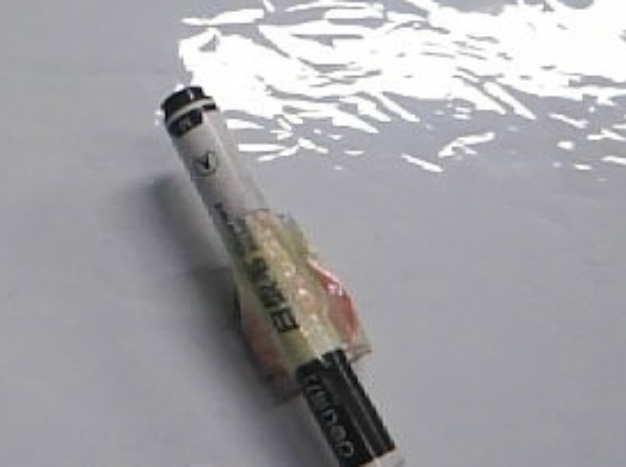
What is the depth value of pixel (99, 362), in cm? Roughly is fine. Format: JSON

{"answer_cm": 30}

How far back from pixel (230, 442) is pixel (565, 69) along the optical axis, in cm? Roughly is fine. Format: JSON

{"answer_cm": 6}

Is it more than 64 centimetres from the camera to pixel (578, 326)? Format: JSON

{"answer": false}

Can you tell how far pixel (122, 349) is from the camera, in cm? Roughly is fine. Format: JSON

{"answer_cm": 30}

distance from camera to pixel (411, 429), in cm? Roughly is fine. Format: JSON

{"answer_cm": 30}

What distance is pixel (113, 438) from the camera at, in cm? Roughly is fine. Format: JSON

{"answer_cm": 29}

